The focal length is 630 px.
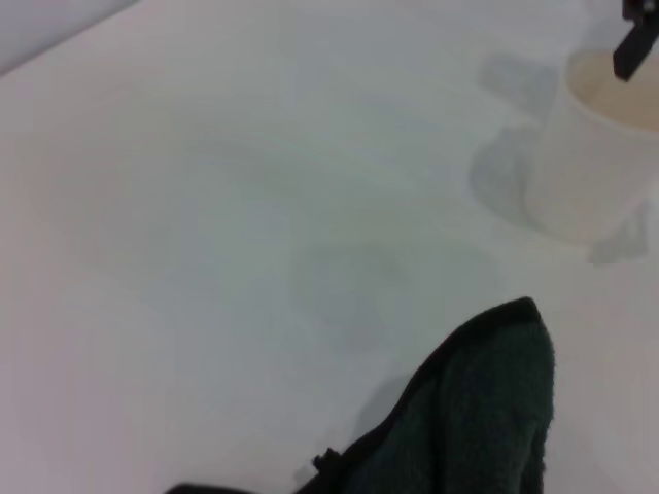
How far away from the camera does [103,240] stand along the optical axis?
11.83 inches

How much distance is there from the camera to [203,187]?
1.085 feet

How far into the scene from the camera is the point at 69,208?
0.31 meters

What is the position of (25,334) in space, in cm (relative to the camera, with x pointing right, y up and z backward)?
(-12.4, -3.6, -26.4)

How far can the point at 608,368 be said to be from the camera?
0.936 ft

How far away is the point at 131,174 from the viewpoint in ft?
1.09

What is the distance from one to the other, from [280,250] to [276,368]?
66 mm

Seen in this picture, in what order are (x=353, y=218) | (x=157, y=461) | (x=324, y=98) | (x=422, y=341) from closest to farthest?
(x=157, y=461) → (x=422, y=341) → (x=353, y=218) → (x=324, y=98)

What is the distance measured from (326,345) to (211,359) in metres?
0.05

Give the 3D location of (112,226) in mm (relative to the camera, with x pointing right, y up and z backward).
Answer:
(-102, 11, -307)

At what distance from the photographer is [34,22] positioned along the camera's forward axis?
399 mm

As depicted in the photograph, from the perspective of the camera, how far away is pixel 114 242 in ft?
0.99

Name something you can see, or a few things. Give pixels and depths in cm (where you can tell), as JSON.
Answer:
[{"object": "rag", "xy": [474, 412]}, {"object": "cup", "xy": [593, 165], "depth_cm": 29.0}]

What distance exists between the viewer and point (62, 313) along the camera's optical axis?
0.893ft

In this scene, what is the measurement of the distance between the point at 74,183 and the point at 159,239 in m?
0.06

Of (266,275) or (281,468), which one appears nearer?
(281,468)

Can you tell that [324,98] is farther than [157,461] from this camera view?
Yes

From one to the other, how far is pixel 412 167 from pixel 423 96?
0.07 m
